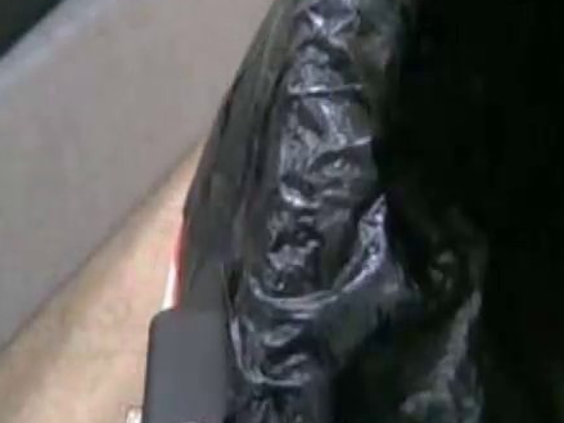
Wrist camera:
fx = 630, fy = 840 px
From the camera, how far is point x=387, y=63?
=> Roughly 11.4 centimetres.
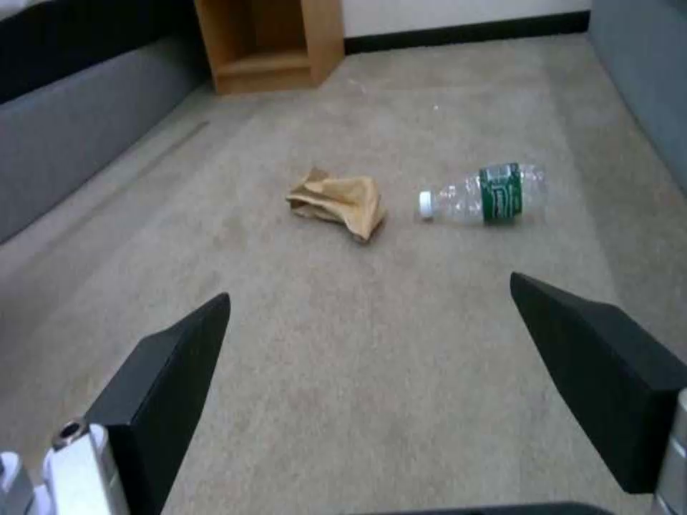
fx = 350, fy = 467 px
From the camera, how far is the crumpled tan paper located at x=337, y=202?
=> Roughly 57.9 centimetres.
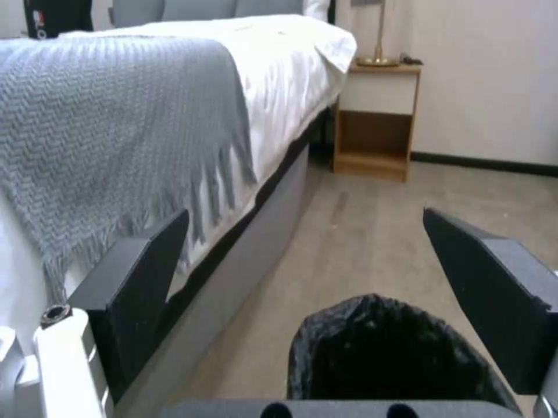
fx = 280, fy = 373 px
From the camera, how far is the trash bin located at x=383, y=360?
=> Roughly 44.5 centimetres.
